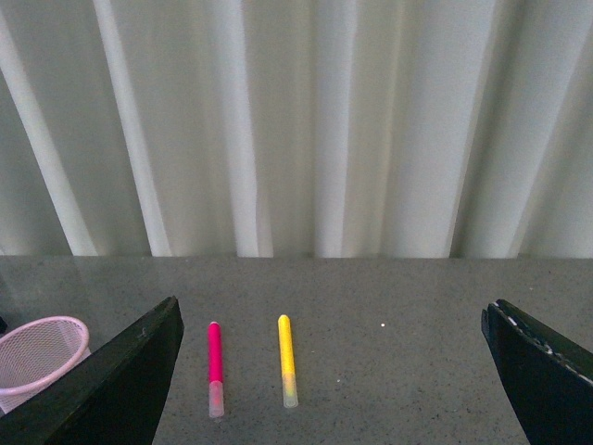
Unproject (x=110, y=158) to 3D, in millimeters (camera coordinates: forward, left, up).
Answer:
(630, 320, 118)

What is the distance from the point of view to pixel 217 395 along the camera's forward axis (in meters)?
0.406

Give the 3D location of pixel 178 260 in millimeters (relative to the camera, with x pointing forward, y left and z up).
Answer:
(659, 212, -59)

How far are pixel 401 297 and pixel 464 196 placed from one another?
22.1 centimetres

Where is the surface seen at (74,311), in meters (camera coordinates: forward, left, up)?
(0.542, 0.330, -0.125)

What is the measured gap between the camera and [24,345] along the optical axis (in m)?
0.369

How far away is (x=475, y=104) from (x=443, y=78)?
5.8 centimetres

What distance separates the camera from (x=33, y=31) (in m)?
0.486

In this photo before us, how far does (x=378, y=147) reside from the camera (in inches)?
23.34

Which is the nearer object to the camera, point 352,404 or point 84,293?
point 352,404

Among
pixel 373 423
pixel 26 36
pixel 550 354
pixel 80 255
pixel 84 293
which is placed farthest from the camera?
pixel 80 255

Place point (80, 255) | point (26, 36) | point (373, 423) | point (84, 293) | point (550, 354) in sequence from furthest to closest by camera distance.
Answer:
point (80, 255) > point (84, 293) > point (26, 36) > point (373, 423) > point (550, 354)

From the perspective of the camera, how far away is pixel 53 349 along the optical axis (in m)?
0.389

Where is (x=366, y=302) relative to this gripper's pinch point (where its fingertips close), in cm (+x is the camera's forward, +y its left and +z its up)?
(44.9, -9.6, -9.0)

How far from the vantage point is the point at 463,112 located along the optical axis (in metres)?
0.527

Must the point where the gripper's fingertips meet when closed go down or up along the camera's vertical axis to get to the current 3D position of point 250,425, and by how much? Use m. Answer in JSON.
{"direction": "down", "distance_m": 0.183}

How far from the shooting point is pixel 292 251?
2.327 ft

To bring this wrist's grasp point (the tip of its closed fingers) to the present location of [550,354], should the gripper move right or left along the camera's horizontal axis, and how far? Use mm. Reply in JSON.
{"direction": "right", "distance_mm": 45}

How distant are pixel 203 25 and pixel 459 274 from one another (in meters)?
0.548

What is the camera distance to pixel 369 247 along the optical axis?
2.300 ft

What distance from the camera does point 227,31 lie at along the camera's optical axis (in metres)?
0.479

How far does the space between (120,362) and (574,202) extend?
0.734m

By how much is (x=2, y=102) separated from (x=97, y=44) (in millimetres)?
181

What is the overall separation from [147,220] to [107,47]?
0.888 ft

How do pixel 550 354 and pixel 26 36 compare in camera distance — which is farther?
pixel 26 36

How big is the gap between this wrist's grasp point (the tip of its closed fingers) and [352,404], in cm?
34.9

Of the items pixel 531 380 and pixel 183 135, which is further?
pixel 183 135
